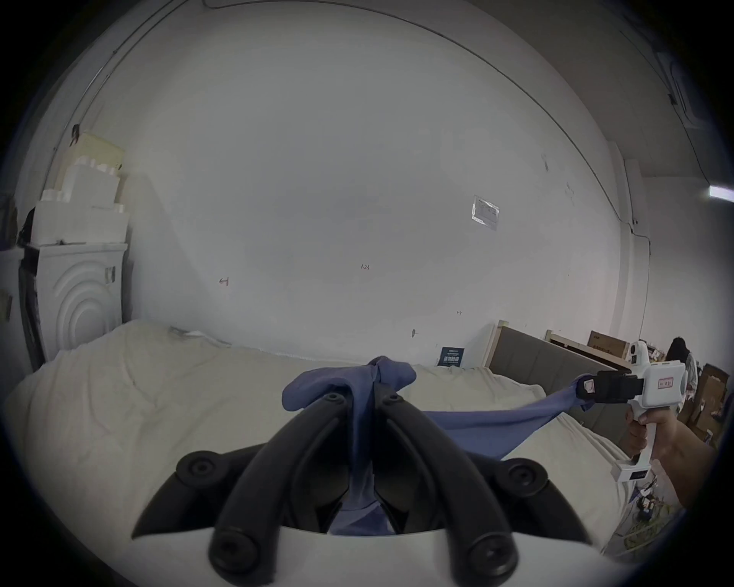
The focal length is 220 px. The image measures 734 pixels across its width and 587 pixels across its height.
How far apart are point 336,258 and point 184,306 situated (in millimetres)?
803

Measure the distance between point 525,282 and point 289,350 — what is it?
160.7 centimetres

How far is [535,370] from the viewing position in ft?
2.83

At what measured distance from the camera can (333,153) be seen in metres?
0.89

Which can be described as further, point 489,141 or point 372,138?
point 489,141

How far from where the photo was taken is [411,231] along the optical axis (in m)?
1.04

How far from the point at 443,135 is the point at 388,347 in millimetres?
1266

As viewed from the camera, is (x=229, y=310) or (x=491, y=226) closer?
(x=229, y=310)

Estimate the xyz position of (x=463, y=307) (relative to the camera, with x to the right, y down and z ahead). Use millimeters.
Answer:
(564, 81, 1190)

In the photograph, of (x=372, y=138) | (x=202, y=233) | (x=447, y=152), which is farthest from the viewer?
(x=447, y=152)

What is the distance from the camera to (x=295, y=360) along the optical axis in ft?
2.84

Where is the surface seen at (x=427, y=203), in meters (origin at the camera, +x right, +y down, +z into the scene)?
(0.313, -0.473, 1.042)

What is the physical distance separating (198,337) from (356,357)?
0.76 metres

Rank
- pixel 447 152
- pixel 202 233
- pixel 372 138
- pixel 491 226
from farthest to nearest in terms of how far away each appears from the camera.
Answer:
pixel 491 226 → pixel 447 152 → pixel 372 138 → pixel 202 233

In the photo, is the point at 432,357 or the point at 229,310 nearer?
the point at 229,310

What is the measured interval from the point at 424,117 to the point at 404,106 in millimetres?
133

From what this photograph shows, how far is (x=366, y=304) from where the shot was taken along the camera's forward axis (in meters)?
1.04

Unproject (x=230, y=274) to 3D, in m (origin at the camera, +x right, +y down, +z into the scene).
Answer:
(-0.627, -0.087, 0.862)

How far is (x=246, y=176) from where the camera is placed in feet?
2.65

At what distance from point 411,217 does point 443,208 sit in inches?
8.23

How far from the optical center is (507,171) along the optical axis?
1.15 meters

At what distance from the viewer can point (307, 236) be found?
927 millimetres

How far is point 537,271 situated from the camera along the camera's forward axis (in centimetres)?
134.2
